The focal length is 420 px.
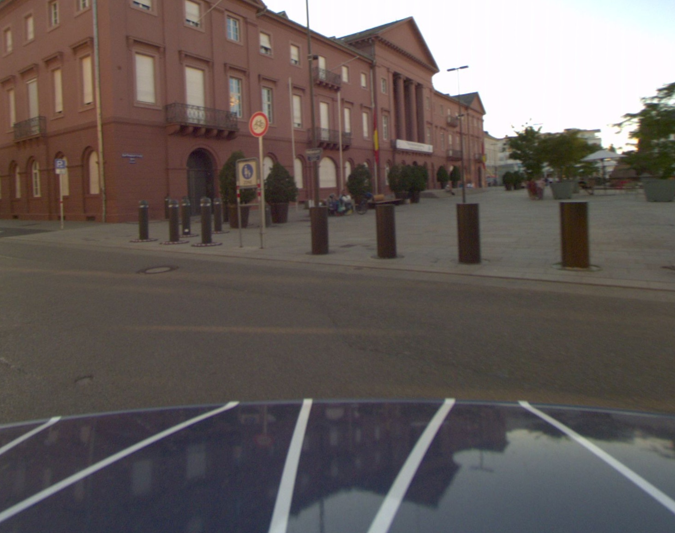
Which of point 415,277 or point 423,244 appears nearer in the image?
point 415,277

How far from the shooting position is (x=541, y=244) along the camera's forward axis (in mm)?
10079

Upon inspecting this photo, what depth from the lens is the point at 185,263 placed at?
926 cm

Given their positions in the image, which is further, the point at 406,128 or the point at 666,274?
the point at 406,128

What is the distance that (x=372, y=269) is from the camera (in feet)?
26.5

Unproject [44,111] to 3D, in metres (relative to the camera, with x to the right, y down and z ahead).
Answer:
(-17.10, -8.88, 22.24)

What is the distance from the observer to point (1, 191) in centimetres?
2701

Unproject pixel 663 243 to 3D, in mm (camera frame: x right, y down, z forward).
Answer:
(6856, -562, 9426)

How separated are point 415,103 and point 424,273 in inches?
2014

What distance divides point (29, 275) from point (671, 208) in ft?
73.7

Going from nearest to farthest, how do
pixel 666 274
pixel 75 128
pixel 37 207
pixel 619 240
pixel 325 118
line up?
pixel 666 274 → pixel 619 240 → pixel 75 128 → pixel 37 207 → pixel 325 118

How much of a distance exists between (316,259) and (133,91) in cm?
1670

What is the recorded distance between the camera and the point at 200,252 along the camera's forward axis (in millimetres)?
10568

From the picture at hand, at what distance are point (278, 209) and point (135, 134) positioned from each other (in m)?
8.75

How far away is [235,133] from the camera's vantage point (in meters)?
24.5

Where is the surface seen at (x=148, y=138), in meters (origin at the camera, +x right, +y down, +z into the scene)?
(-9.82, -6.56, 20.39)

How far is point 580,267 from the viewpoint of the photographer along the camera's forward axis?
20.9 feet

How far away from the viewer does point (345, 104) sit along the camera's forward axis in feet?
122

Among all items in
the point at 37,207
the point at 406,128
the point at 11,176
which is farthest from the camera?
the point at 406,128

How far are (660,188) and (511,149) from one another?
14224 mm

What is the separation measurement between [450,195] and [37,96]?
35.5 m

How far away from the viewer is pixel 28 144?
76.3 feet

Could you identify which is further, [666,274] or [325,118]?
[325,118]
